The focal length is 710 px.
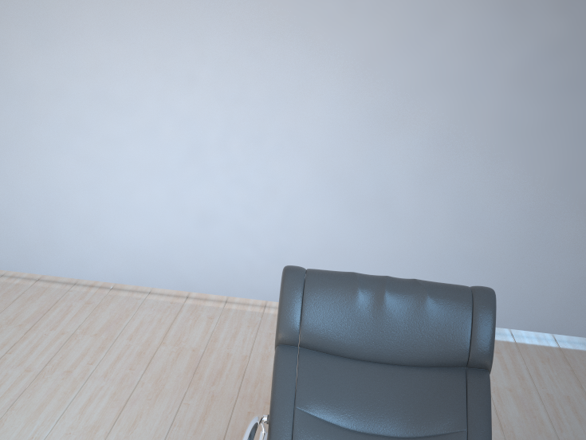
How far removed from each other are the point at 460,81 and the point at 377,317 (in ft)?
6.42

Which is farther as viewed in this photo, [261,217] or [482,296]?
[261,217]

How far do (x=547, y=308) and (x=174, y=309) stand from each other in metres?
2.22

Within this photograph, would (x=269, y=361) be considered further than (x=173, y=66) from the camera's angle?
No

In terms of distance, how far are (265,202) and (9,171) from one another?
1612mm

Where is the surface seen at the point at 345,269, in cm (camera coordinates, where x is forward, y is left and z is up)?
(430, -32, -30)

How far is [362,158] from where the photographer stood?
409 cm

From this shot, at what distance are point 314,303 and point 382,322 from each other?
24 centimetres

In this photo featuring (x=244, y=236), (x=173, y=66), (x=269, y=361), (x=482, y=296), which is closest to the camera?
(x=482, y=296)

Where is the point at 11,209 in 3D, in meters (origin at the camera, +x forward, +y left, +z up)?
(4.39, 1.79, 0.07)

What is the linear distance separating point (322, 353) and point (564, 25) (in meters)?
2.40

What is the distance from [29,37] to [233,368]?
225 cm

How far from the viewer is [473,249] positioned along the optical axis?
419 cm

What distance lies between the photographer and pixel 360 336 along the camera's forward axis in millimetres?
2406

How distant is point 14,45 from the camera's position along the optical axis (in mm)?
4078

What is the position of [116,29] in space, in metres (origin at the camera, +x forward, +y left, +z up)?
(4.00, 1.01, 1.09)

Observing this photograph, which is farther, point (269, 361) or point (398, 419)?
point (269, 361)

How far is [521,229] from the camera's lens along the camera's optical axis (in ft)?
13.6

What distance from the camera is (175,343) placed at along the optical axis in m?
3.87

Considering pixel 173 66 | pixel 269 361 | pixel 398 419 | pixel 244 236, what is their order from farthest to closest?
pixel 244 236 > pixel 173 66 > pixel 269 361 > pixel 398 419

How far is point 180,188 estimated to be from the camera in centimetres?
425

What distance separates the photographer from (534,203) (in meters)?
4.08

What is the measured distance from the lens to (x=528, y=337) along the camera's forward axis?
14.2 feet
